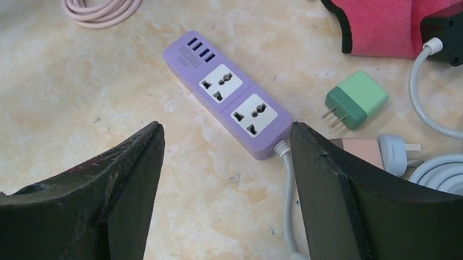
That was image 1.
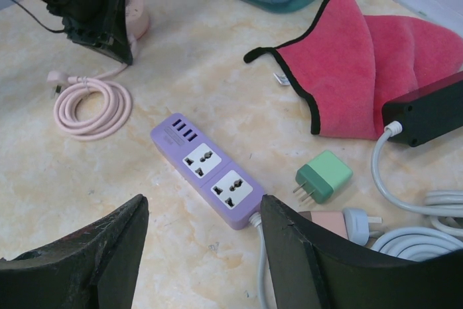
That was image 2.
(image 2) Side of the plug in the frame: right.
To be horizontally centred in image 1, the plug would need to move left.
